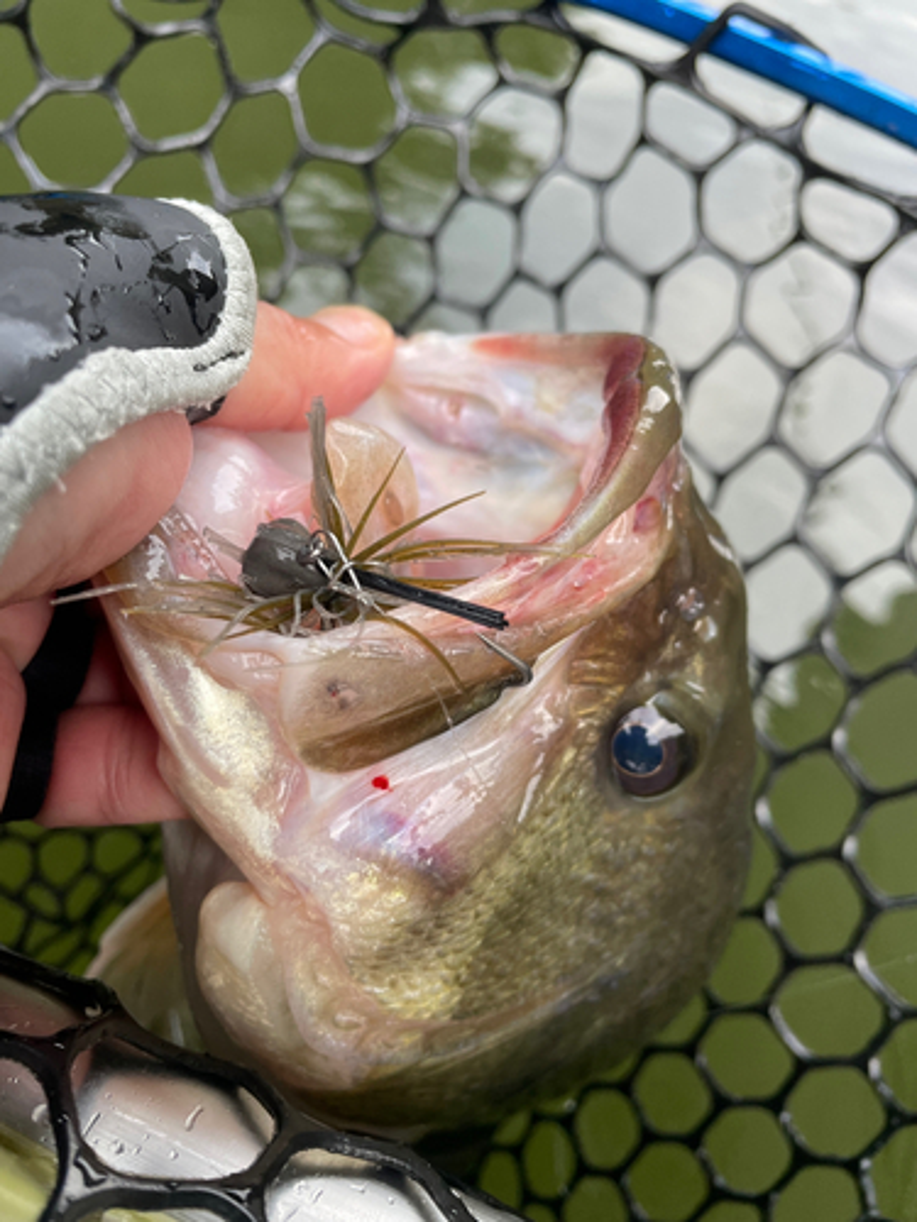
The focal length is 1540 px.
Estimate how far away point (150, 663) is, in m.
0.224
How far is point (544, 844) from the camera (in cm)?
22.9
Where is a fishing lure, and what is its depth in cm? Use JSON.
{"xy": [326, 570], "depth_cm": 20.8}
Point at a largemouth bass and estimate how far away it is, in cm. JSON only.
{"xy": [429, 753], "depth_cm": 22.4}
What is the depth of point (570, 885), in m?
0.235
